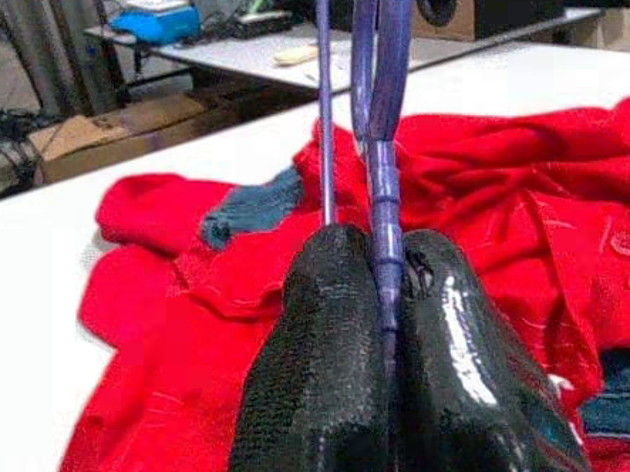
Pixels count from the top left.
| distance the point at (x=346, y=239) to the point at (x=275, y=256) (cm) | 21.8 |
| lens-to-point at (x=626, y=144) distance (cm) | 26.1 |
| range delta the point at (x=438, y=209) minus the point at (x=346, y=239) (cm) | 18.8 |
| measured depth of the point at (x=603, y=172) (cm) | 26.0 |
| far object the point at (x=6, y=316) vs the point at (x=275, y=256) | point at (x=6, y=316) |
